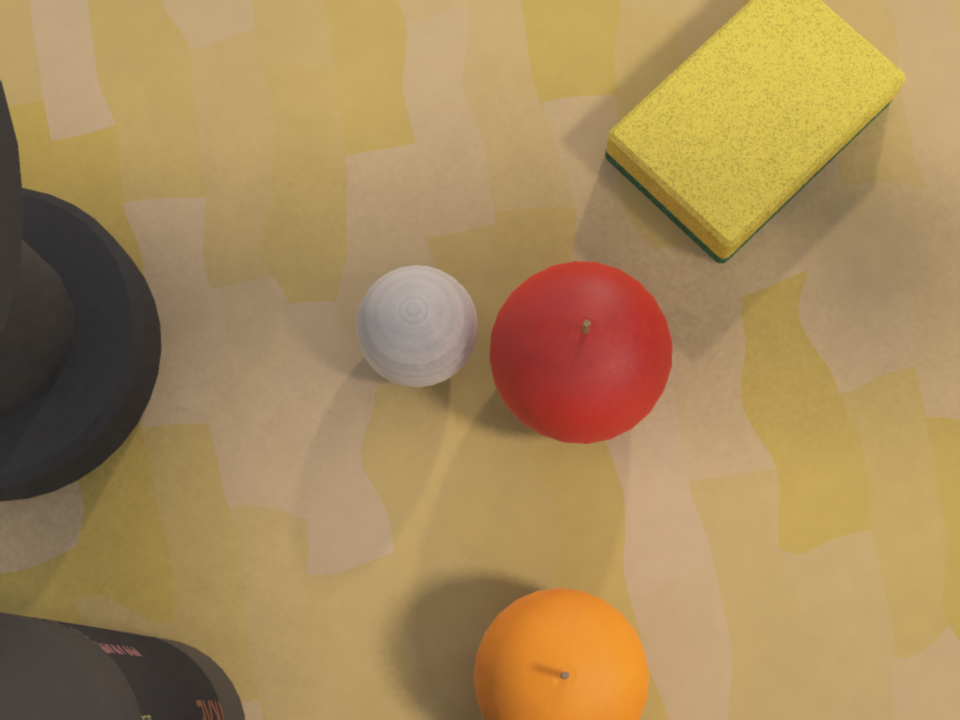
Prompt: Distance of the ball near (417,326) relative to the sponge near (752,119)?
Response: 164 millimetres

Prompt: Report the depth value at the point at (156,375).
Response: 543 millimetres

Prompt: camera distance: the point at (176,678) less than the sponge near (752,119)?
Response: yes

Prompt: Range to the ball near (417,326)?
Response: 503 millimetres

